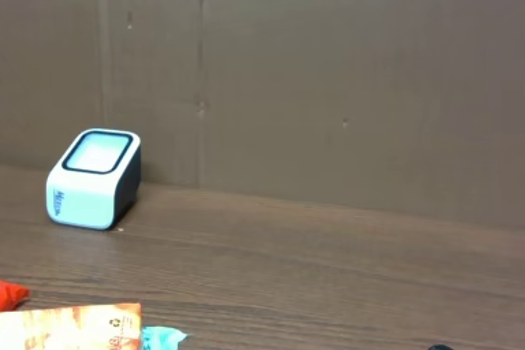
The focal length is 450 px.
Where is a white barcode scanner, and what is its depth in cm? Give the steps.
Location: (95, 177)
Endpoints: (48, 179), (140, 179)
Apparent size = 140 − 48 = 92 px
Real size ≈ 11.5 cm
Distance = focal length × real size / apparent size = 450 × 11.5 / 92 = 56.2 cm
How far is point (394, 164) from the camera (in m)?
0.58
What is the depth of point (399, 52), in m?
0.52
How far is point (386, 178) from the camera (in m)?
0.59
